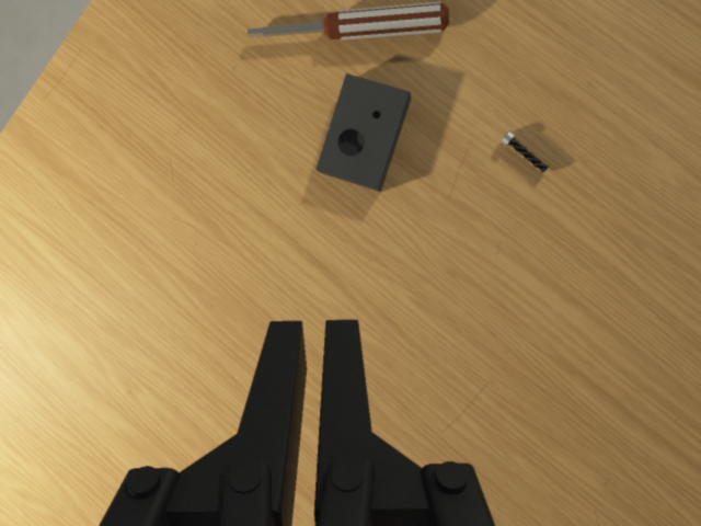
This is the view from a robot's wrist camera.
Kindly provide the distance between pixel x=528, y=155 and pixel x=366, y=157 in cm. about 10 cm
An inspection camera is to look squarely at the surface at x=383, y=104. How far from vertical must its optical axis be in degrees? about 1°
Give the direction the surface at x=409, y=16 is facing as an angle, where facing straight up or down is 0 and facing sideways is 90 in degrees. about 8°
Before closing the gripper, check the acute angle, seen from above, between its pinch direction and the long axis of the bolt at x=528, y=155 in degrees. about 42°
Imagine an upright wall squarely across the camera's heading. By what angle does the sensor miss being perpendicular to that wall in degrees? about 9°
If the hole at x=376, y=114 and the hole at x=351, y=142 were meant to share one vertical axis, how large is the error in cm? about 2 cm
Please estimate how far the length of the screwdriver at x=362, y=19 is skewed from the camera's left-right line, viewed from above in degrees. about 1°
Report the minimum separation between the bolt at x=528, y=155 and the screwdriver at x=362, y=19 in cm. about 7 cm
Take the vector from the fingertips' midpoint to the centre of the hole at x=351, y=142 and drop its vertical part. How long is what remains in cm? about 9 cm
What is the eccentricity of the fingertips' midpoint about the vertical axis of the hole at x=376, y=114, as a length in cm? about 10 cm
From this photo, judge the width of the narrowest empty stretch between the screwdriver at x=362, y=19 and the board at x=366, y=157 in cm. about 2 cm
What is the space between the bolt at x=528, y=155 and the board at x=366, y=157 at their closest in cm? about 6 cm
